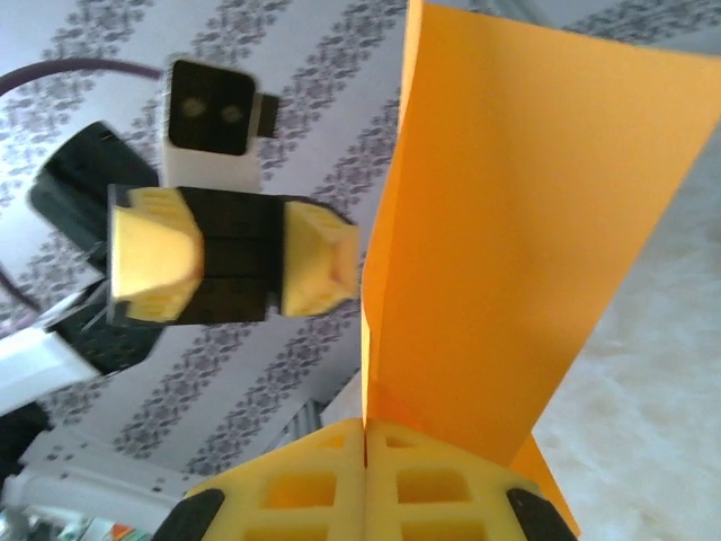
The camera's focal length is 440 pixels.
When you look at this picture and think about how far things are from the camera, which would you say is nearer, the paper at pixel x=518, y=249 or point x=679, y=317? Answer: The paper at pixel x=518, y=249.
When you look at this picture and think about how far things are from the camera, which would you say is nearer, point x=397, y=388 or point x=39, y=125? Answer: Point x=397, y=388.
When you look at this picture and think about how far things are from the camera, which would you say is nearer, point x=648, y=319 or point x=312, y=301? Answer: Point x=312, y=301.
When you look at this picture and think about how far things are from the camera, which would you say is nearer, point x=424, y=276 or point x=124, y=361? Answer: Point x=424, y=276.
